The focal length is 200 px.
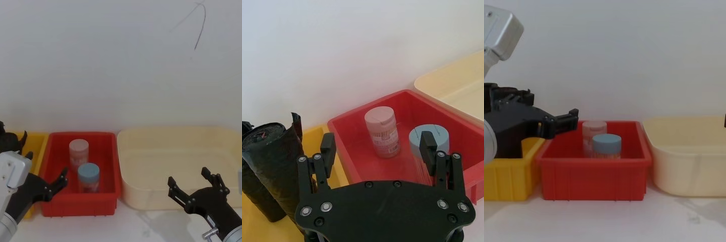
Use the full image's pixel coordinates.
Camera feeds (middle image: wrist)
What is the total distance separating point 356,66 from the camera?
0.390m

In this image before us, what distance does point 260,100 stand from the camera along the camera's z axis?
336 mm

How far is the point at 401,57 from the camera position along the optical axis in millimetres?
428

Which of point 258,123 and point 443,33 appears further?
point 443,33

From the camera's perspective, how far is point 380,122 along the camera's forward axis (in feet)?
1.069

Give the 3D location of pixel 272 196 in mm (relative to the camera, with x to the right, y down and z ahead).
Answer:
(-131, 109, 289)

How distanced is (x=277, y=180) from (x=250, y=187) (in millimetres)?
106

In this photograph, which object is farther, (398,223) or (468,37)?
(468,37)

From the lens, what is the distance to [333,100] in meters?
0.393

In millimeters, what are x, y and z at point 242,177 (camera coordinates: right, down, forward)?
(-155, 73, 261)

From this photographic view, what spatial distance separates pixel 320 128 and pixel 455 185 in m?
0.299

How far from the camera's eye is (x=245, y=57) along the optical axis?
306 millimetres

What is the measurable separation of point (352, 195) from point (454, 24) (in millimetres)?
489

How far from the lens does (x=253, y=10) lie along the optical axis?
291 millimetres

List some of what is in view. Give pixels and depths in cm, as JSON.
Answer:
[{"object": "pink-lidded jar", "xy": [381, 128], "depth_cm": 33.1}, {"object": "blue-lidded jar", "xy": [413, 145], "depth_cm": 26.0}]

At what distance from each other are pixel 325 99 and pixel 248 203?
22.5cm

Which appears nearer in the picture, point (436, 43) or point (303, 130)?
point (303, 130)

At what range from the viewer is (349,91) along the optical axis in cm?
40.2
